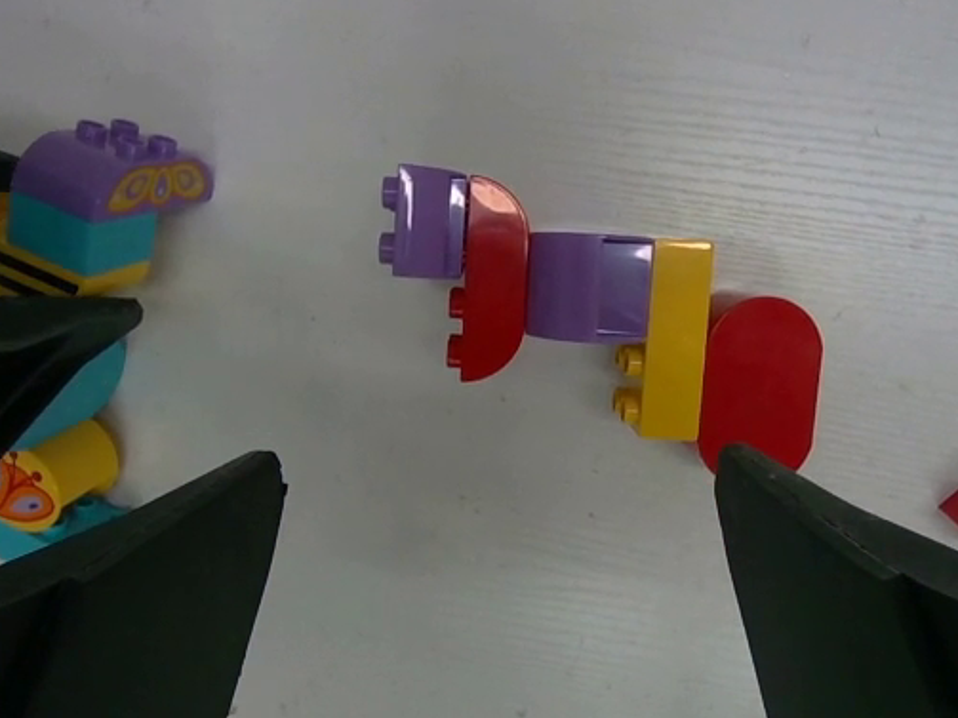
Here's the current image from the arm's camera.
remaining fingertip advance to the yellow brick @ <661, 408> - 6.2 cm.
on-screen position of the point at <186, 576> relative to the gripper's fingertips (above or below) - Below.
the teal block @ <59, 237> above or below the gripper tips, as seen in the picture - Above.
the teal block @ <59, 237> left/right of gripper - Left.
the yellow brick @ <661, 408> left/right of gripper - Right.
